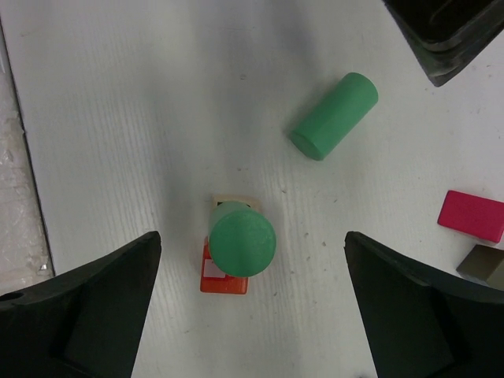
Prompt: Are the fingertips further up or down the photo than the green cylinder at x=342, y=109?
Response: down

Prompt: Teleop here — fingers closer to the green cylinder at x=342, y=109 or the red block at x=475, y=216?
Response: the green cylinder

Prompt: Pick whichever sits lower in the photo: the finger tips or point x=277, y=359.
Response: point x=277, y=359

